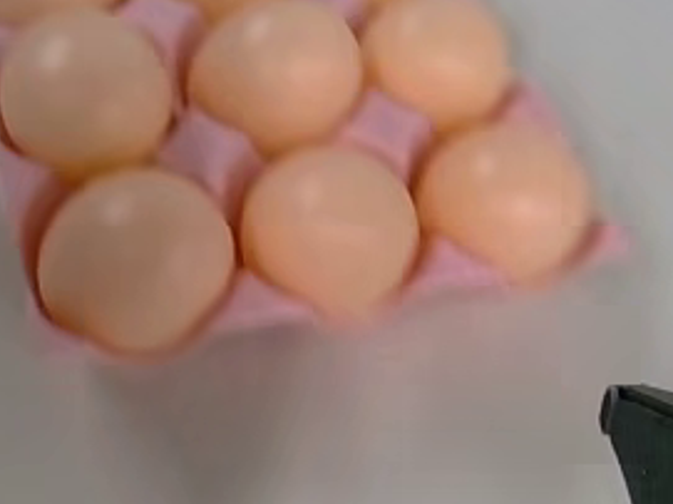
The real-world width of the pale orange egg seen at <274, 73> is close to 3.5 cm.
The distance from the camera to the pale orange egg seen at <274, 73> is 21.5 cm.
